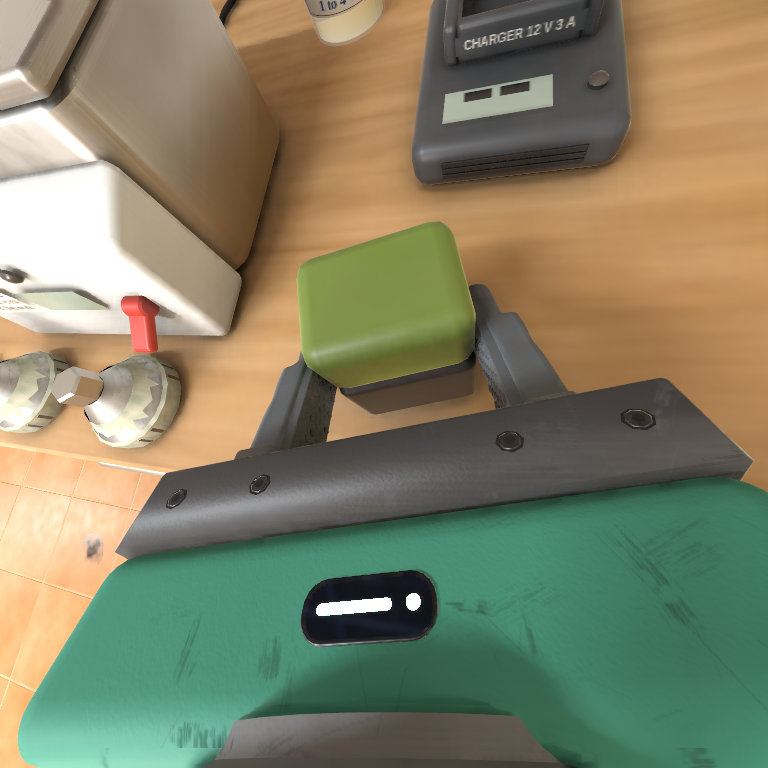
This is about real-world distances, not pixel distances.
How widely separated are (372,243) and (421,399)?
0.258 feet

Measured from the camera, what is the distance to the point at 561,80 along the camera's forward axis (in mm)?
182

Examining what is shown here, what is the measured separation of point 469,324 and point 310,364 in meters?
0.053

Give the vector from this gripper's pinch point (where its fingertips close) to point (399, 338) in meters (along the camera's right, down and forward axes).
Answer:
(-0.001, 0.013, -0.049)

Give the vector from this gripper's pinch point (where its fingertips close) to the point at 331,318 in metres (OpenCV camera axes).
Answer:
(-0.024, 0.005, -0.043)

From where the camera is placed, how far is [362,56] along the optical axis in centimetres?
27.8

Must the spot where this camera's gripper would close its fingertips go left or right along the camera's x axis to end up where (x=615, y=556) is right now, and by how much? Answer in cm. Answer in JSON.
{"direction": "right", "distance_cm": 2.2}

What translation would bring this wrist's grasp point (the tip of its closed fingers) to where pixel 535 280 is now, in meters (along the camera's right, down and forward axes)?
(0.080, -0.032, 0.035)

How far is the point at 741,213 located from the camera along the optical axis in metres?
0.168

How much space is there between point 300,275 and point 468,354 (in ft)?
0.219

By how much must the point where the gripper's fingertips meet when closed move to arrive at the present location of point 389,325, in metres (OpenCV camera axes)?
(-0.004, 0.009, -0.049)

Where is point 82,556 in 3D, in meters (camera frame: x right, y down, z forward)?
(-1.162, 0.665, 1.255)

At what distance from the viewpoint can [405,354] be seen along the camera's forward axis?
0.348 ft

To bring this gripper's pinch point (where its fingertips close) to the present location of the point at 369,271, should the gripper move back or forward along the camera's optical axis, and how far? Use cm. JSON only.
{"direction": "back", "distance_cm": 4.1}

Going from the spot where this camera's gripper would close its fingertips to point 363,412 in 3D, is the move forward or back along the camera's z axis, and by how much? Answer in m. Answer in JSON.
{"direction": "forward", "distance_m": 0.040}

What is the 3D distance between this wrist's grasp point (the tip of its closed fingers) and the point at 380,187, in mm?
141

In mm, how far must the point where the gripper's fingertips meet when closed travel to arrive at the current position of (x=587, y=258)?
120

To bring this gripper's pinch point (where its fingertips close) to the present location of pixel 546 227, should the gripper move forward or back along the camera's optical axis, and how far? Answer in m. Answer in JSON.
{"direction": "forward", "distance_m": 0.043}

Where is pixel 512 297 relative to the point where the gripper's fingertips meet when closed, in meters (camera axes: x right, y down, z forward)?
(0.067, -0.022, 0.036)

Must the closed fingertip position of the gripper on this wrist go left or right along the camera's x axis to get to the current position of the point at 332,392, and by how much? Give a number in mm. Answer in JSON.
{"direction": "left", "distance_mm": 28}
